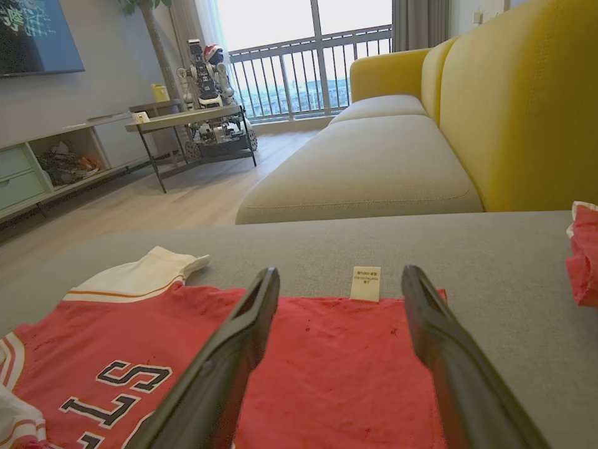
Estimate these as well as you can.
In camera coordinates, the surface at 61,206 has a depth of 2.48 meters.
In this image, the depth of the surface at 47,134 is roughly 2.17 meters.
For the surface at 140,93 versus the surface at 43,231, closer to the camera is the surface at 43,231.
